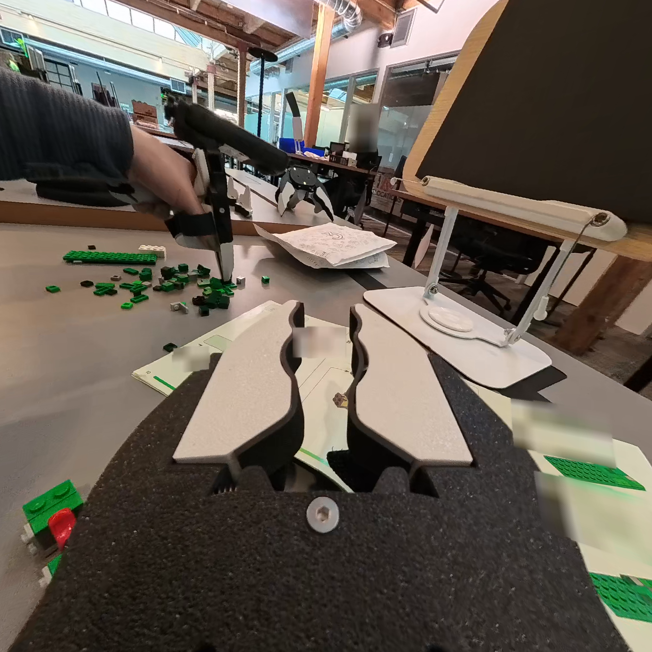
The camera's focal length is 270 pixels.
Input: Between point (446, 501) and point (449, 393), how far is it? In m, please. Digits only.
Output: 0.031
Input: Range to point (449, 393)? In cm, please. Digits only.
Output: 7.9
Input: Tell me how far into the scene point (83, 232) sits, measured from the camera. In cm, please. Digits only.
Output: 42.9
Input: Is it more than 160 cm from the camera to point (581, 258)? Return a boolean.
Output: true
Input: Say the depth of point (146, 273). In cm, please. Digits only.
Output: 33.6
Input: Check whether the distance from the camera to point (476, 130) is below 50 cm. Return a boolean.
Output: true
